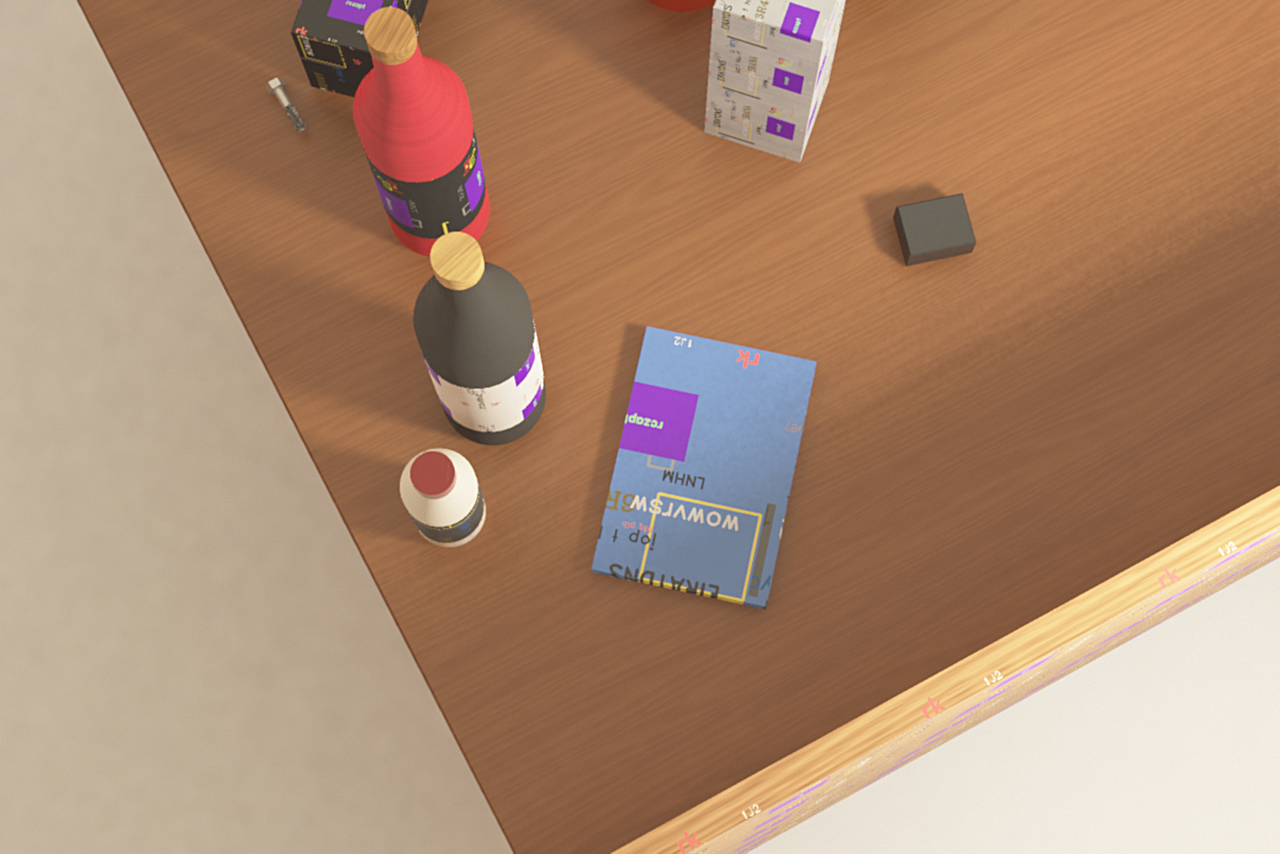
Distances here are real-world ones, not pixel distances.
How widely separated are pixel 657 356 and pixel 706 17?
278mm

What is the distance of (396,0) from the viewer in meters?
1.44

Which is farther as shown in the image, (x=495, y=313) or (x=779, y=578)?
(x=779, y=578)

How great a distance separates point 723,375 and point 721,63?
224mm

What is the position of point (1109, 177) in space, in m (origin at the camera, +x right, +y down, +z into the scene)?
(0.352, -0.187, 1.501)

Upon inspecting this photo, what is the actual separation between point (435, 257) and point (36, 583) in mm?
1059

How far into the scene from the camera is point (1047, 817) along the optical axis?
6.562 ft

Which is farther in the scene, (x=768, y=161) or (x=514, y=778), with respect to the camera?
(x=768, y=161)

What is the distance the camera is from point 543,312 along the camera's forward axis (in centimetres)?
147.5

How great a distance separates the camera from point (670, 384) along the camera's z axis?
1449 millimetres

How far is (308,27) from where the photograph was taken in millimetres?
1432

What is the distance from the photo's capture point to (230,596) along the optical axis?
2.06 meters

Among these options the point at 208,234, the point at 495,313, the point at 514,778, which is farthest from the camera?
the point at 208,234

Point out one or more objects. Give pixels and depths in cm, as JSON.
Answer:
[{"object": "bottle", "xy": [443, 497], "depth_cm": 133.3}, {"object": "bolt", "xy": [286, 103], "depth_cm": 150.7}]

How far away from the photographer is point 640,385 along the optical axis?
144.9 centimetres

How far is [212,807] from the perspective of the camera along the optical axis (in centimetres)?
200.5

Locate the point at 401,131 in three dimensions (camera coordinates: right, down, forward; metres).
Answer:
(-0.153, -0.190, 1.285)

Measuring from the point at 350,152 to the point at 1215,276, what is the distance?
651mm
